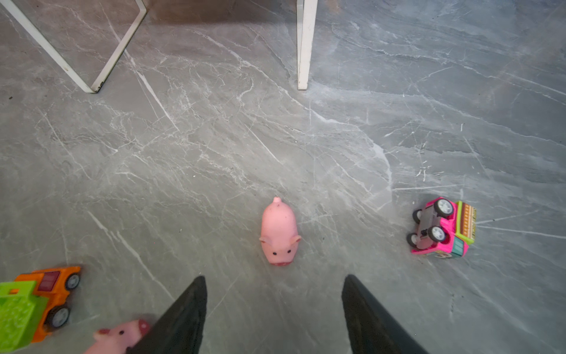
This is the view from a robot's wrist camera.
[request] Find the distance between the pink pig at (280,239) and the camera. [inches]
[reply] 6.0in
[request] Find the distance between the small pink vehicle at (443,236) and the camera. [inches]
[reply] 5.8in
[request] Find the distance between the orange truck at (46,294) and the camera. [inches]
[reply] 5.7in
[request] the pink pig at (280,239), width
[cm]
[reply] 3.0cm
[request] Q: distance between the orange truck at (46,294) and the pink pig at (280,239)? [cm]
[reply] 17.4cm
